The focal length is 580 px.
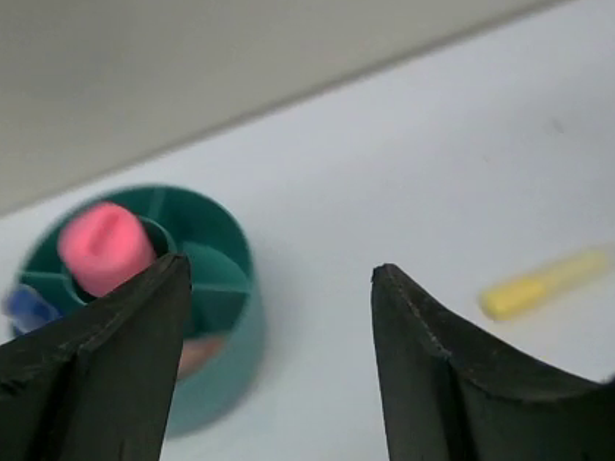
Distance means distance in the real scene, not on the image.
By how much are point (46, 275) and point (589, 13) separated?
61.2 cm

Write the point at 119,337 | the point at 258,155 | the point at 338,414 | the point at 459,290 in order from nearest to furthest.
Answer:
the point at 119,337 → the point at 338,414 → the point at 459,290 → the point at 258,155

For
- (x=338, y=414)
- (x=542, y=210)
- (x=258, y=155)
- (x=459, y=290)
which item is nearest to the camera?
(x=338, y=414)

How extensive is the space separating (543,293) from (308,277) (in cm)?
17.8

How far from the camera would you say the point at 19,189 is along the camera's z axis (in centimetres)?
48.1

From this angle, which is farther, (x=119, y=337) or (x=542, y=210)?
(x=542, y=210)

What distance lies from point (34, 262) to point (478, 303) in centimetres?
31.1

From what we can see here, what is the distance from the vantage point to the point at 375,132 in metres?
0.538

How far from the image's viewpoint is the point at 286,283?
0.451 metres

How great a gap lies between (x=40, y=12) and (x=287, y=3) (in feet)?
0.621

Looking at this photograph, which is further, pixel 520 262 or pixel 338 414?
pixel 520 262

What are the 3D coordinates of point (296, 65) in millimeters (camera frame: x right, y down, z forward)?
(-10, -151, 520)

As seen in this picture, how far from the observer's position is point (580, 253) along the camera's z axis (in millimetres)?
456

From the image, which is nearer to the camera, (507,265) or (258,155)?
(507,265)

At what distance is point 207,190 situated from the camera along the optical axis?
1.659 feet

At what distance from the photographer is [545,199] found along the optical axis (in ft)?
1.599

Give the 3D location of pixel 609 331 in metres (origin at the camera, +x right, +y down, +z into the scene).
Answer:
(0.218, 0.073, 0.418)

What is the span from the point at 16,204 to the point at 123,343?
0.451 m

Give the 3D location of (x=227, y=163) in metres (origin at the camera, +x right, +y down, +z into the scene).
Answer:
(-0.073, -0.062, 0.523)

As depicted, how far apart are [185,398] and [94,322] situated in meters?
0.238

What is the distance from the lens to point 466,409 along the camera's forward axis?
6.6 centimetres

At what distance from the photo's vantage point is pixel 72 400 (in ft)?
0.256

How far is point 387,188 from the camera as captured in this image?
50.1 cm
